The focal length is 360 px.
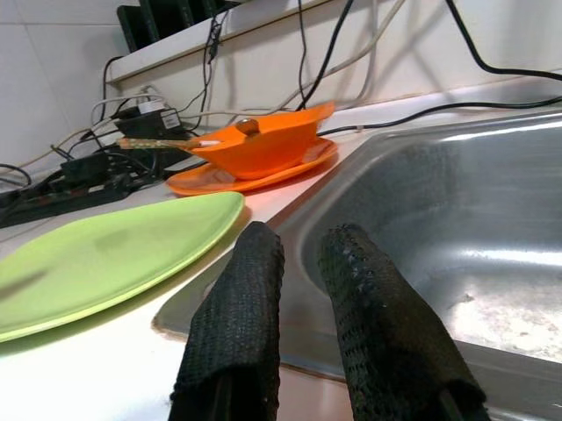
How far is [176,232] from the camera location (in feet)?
1.024

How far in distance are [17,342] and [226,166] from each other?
0.249 meters

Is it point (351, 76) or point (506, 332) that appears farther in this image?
point (351, 76)

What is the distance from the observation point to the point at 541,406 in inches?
3.67

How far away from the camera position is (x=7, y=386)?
0.581ft

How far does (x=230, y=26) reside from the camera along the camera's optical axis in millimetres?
601

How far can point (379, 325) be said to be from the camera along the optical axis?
6.3cm

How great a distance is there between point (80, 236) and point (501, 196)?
1.569 ft

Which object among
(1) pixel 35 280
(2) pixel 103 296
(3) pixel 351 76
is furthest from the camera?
(3) pixel 351 76

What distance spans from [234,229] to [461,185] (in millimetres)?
290

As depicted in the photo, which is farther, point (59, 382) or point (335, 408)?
point (59, 382)

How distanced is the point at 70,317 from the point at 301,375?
12.9 centimetres

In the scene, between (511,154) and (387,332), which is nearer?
(387,332)

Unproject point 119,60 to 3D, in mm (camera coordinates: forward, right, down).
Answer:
(791, -371, -333)

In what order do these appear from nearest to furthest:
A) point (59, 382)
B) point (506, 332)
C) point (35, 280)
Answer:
point (59, 382), point (35, 280), point (506, 332)

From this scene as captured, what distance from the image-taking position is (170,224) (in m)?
0.341

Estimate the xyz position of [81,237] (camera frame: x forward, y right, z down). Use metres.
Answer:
(0.368, -0.213, 0.034)

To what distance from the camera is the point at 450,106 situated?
482mm

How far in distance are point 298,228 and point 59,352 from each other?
0.551ft

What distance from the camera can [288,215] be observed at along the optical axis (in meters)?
0.296

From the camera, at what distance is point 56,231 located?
374 millimetres

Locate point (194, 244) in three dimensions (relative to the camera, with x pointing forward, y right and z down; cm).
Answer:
(26.5, -6.7, 2.9)

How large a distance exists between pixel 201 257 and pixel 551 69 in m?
0.482
